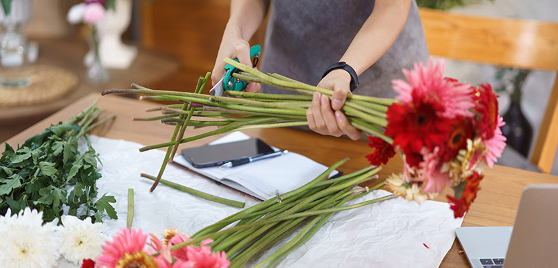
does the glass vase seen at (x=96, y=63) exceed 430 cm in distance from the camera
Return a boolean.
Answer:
false
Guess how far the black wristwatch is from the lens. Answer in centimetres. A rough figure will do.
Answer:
97 cm
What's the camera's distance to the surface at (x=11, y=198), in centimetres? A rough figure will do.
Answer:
92 cm
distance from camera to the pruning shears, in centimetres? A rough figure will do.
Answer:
96 cm
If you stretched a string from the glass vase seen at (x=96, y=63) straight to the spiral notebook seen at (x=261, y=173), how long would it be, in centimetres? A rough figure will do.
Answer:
101 cm
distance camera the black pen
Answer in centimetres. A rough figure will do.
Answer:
112 cm
